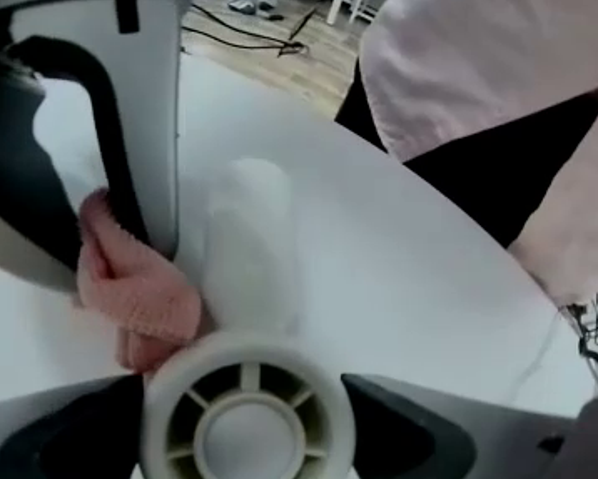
the cloth at (144, 291) depth: 6.5 centimetres
camera-to-spot at pixel (191, 326) distance: 6.8 centimetres
3D distance between the cloth at (144, 291) and the spot at pixel (284, 444): 7.0 centimetres
the small round white fan at (244, 438) distance from lens: 6.8 centimetres
distance camera to the spot at pixel (356, 154): 17.8 centimetres
the spot at pixel (284, 444) depth value: 7.1 centimetres
the spot at pixel (101, 321) z-depth: 8.8 centimetres
